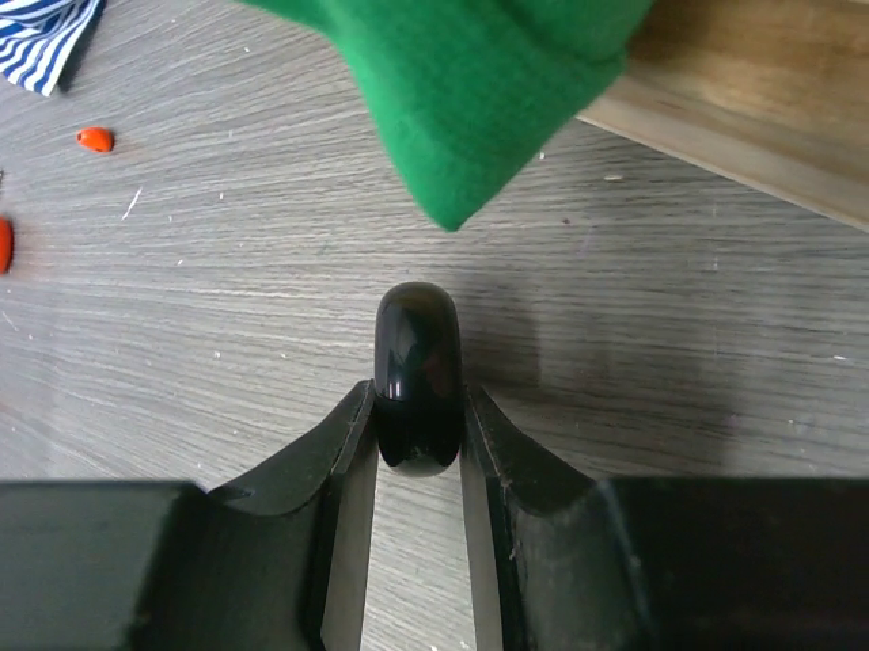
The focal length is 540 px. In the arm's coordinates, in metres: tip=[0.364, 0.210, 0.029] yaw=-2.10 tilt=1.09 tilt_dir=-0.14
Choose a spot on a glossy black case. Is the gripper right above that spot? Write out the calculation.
Glossy black case: at (416, 339)
Where the gripper would land: (451, 393)
Error right in the image ~ 0.017 m (measured parallel to the ground, though from here the point appears left of the landing spot)
Error up in the image ~ 0.014 m
Image right, in the arm's axes = (cos(yaw), sin(yaw)) = (cos(-2.10), sin(-2.10)) = (-0.505, -0.863)
Image up, in the arm's axes = (-sin(yaw), cos(yaw)) = (0.863, -0.505)
Move = error right * image right + error up * image up = 0.017 * (-0.505, -0.863) + 0.014 * (0.863, -0.505) = (0.003, -0.022) m
Target = tip + move = (0.364, 0.210) + (0.003, -0.022) = (0.367, 0.188) m
Distance to move = sqrt(0.003**2 + (-0.022)**2) = 0.022 m
Lined up (within 0.02 m)? 0.022 >= 0.02, so no
